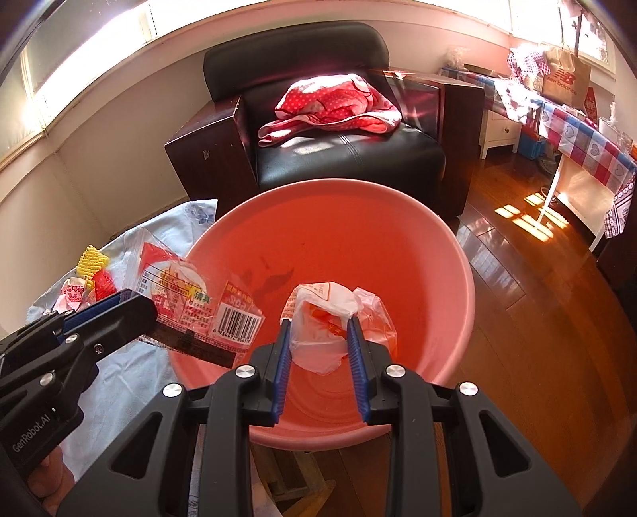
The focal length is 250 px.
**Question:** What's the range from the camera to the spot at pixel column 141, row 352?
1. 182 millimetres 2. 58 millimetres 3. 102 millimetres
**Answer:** 1

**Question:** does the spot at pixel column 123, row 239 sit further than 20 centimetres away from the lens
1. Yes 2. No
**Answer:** 1

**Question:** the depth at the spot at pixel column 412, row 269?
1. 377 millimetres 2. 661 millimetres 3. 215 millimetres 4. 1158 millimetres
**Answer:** 3

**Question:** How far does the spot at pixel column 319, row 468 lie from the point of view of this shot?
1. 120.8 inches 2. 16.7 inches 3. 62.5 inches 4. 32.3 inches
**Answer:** 2

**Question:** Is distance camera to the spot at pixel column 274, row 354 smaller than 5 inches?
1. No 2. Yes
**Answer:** 2

